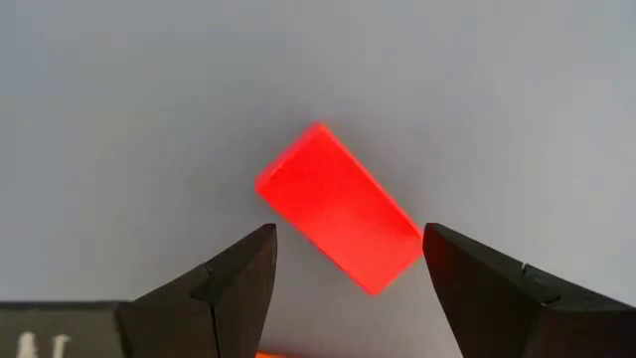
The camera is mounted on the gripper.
Prompt: Does the camera see point column 95, row 310 at a greater distance than the red rectangular block at column 337, row 211?
Response: no

Prompt: Please tell me the depth of point column 127, row 244 as seen from the camera. Answer in cm. Number only.
Response: 12.1

Prompt: Please tell me the depth of point column 498, row 131 as seen from the camera. Answer in cm. Number only.
Response: 12.4

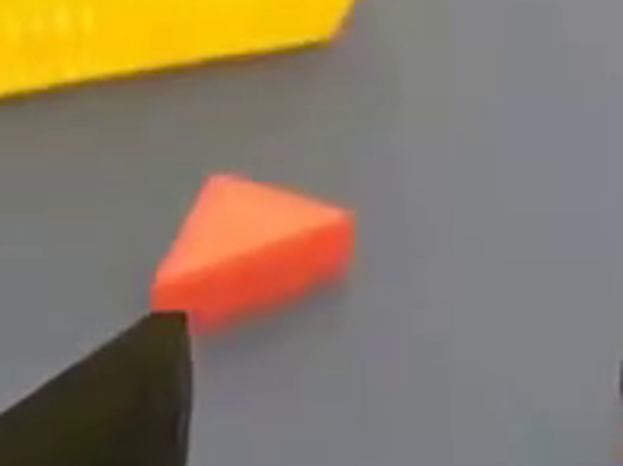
Prompt: Does the camera see the red triangle block at column 247, row 244 at a greater distance than point column 461, row 116?
Response: no

Prompt: Please tell me the depth of point column 295, row 106 as seen from the camera. Answer in cm. Number only.
Response: 33.2

Prompt: Please tell me the depth of point column 59, row 119 as seen from the camera. Answer in cm. Number only.
Response: 32.0

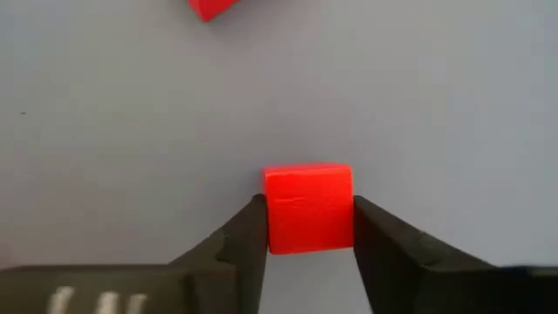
Prompt: Does the camera see point column 491, row 105 at a greater distance than point column 18, row 37?
Response: yes

Prompt: Please tell me the depth of the small red cube at column 309, row 208 as seen from the camera. Answer in cm. Number only.
Response: 9.5

Prompt: Please tell me the depth of point column 423, row 191 as seen from the camera. Answer in cm. Number only.
Response: 13.1

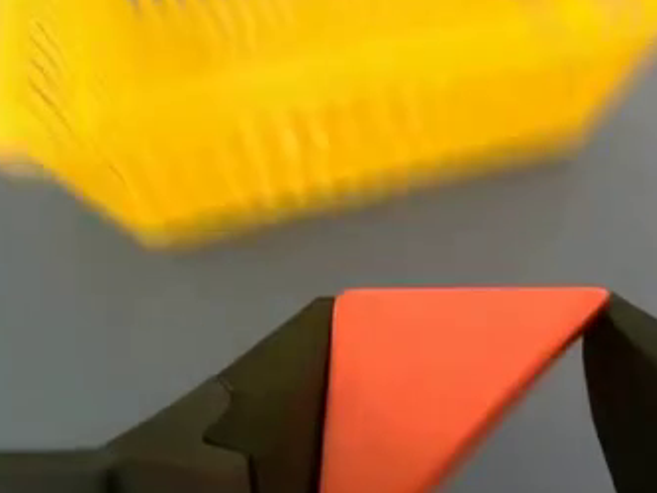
Prompt: Does the camera see the yellow tray at column 331, row 30 at a greater distance than the red triangular block at column 420, row 377?
Response: yes

Prompt: Please tell me the depth of point column 424, row 264 as seen from the camera. Answer in cm. Number only.
Response: 16.1

Prompt: Please tell me the depth of point column 246, row 88 as seen from the camera. Answer in cm. Number only.
Response: 12.2

